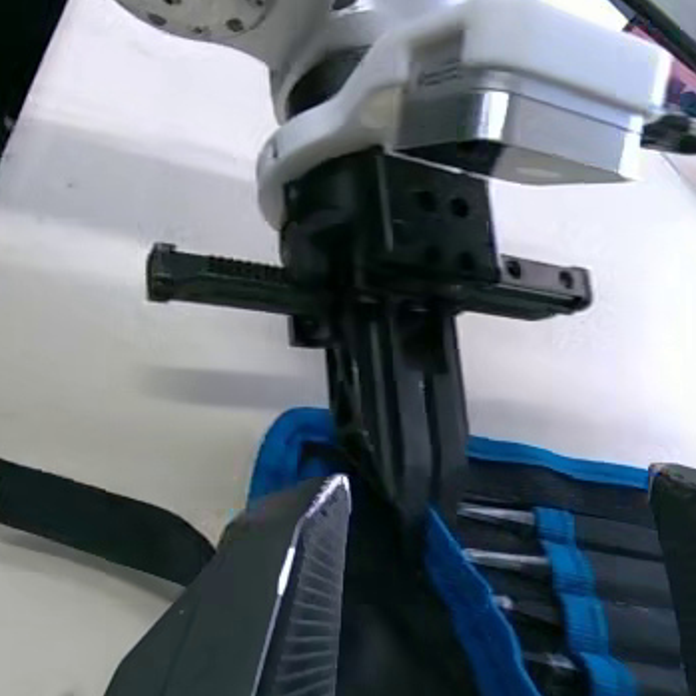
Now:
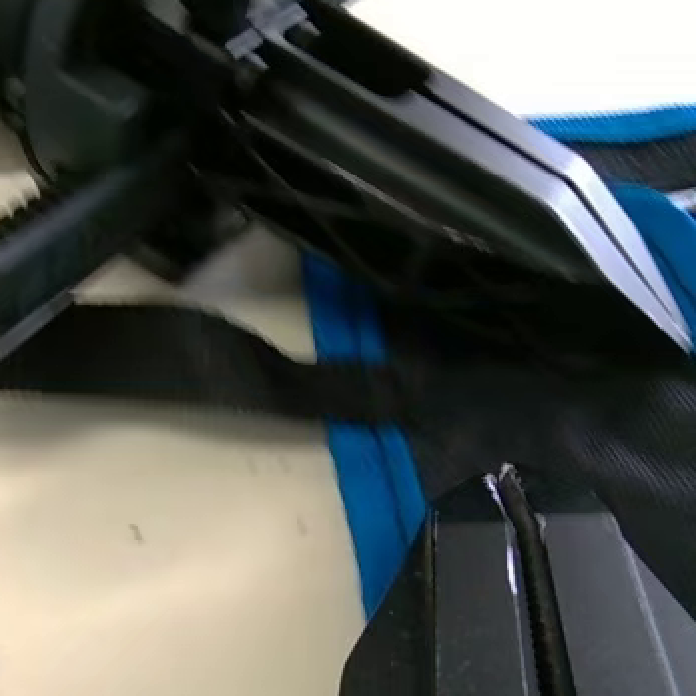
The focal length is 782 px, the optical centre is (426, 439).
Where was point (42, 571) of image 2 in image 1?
[106, 635]
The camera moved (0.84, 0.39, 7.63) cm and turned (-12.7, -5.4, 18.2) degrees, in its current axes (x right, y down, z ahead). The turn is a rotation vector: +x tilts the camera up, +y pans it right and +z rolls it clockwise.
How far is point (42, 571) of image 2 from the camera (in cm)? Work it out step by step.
In image 1: (106, 635)
Lens distortion: small
With the camera's turn undone = (106, 635) rotated by (12.7, 5.4, -18.2) degrees = (244, 529)
Parallax in x = 244 − 42 = 202 px
Pixels from centre = 244 − 426 = -182 px
Depth = (focal length × move right − pixels from centre × move ahead) / parallax = (782 × 0.84 − (-182) × 7.63) / 202 = (656.88 − (-1388.66)) / 202 = 2045.54 / 202 = 10.1 cm
